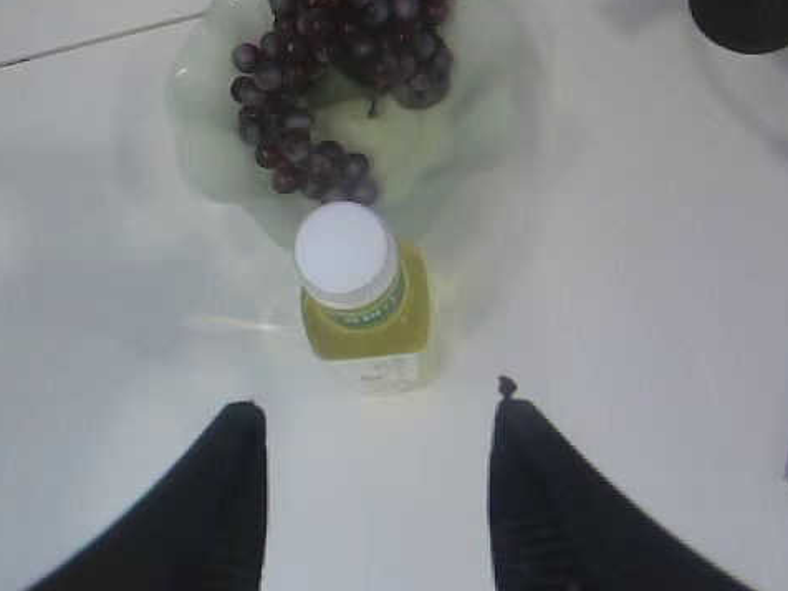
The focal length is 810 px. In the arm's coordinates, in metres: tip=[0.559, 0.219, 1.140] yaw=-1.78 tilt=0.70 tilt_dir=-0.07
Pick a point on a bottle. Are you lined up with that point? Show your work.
Bottle: at (356, 297)
Going straight down, the gripper lands at: (441, 507)
Gap right in the picture ≈ -0.026 m
Gap up in the picture ≈ 0.074 m
Picture right, in the arm's axes = (cos(yaw), sin(yaw)) = (cos(-1.78), sin(-1.78)) = (-0.208, -0.978)
Picture up, in the arm's axes = (-sin(yaw), cos(yaw)) = (0.978, -0.208)
Move = gap right × picture right + gap up × picture up = -0.026 × (-0.208, -0.978) + 0.074 × (0.978, -0.208) = (0.078, 0.010) m
Target = tip + move = (0.559, 0.219) + (0.078, 0.010) = (0.637, 0.229) m
Length of the move = √(0.078² + 0.010²) = 0.079 m
Lined up (within 0.02 m)? 0.079 ≥ 0.02, so no
